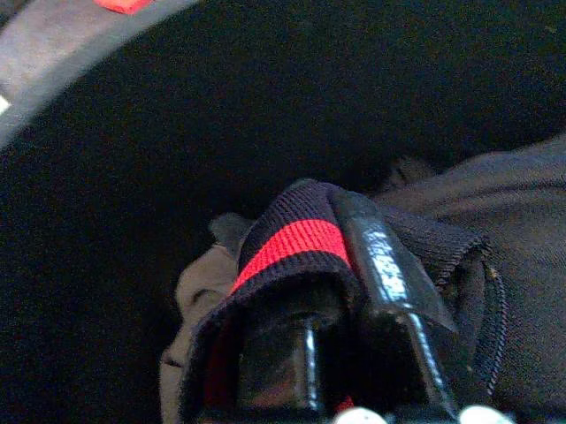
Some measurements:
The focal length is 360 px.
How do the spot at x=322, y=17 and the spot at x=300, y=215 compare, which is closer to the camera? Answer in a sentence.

The spot at x=300, y=215 is closest.

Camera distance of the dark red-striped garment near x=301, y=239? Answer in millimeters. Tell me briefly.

65 millimetres.

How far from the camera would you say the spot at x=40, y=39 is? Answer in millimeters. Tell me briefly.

Somewhere near 623 millimetres.

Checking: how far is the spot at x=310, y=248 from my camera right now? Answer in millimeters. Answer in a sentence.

The spot at x=310, y=248 sits about 63 millimetres away.

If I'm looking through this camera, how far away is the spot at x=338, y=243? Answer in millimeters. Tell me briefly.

65 millimetres, roughly.

